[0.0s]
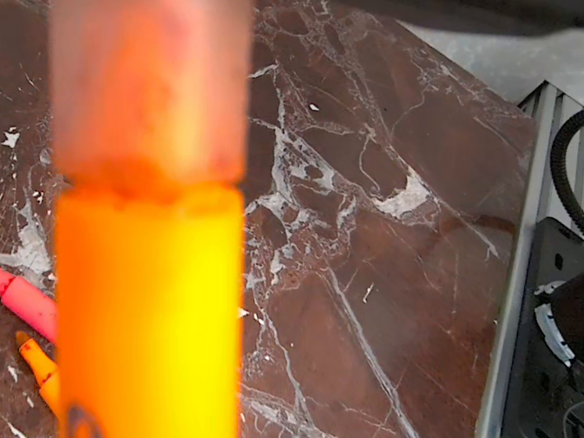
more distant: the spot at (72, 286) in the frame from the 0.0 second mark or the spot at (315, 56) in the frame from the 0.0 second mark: The spot at (315, 56) in the frame from the 0.0 second mark
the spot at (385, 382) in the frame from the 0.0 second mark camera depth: 352 millimetres
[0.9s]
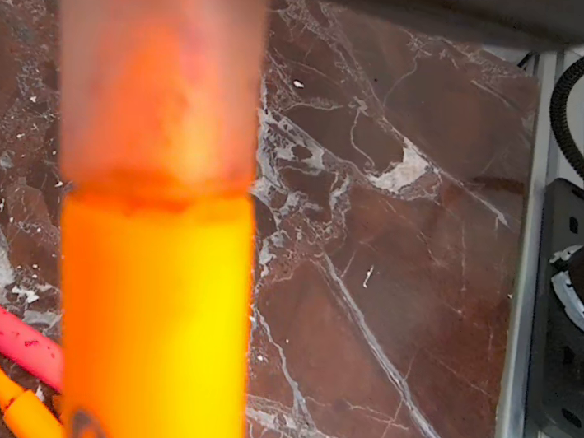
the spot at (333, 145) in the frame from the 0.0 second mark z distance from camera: 445 millimetres
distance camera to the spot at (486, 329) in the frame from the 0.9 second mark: 370 millimetres
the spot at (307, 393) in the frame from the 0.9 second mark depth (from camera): 291 millimetres
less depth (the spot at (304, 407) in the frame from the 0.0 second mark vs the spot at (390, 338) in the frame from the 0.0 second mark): The spot at (304, 407) in the frame from the 0.0 second mark
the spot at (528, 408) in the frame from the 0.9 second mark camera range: 347 millimetres
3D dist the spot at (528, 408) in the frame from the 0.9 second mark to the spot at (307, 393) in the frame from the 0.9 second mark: 128 millimetres
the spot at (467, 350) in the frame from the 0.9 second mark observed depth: 354 millimetres
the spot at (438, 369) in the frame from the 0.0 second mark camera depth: 379 millimetres
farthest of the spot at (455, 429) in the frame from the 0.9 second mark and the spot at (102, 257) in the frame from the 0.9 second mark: The spot at (455, 429) in the frame from the 0.9 second mark
